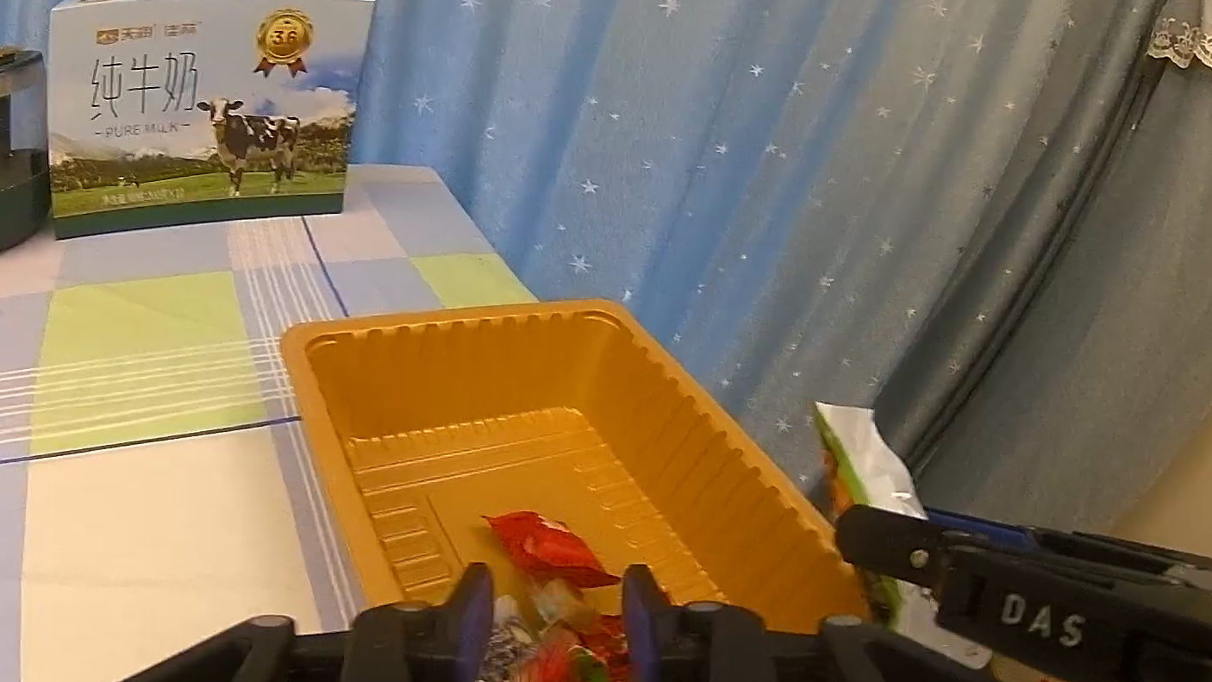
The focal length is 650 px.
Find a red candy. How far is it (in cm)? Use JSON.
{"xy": [542, 547], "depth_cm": 27.8}
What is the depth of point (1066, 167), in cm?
77.7
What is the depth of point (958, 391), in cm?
108.8
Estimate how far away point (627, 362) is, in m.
0.387
